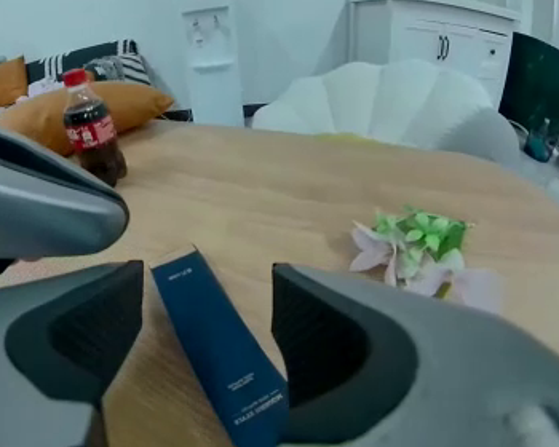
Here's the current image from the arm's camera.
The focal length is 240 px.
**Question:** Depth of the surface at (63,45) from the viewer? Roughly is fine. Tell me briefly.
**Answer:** It's about 91 cm away.

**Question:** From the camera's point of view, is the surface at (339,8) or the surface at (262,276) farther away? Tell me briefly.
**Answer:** The surface at (339,8) lies farther out.

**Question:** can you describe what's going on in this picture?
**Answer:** a gripper is reaching over a wooden-looking table with a dark blue box between its jaws, and there's a soda bottle and some pale flowers with green leaves on the table too. behind it there's a puffy white seat, white cabinets and some cushions.

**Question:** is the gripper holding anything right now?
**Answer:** a dark blue box sits between its open jaws, but it doesn't look firmly gripped.

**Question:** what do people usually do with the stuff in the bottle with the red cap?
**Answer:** drink it

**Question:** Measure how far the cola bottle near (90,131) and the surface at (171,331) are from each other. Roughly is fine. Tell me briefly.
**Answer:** Around 22 cm, point to point.

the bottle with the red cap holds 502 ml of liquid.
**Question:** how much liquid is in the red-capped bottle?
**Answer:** 502 ml

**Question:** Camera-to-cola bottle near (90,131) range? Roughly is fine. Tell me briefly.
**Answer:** Roughly 20 cm.

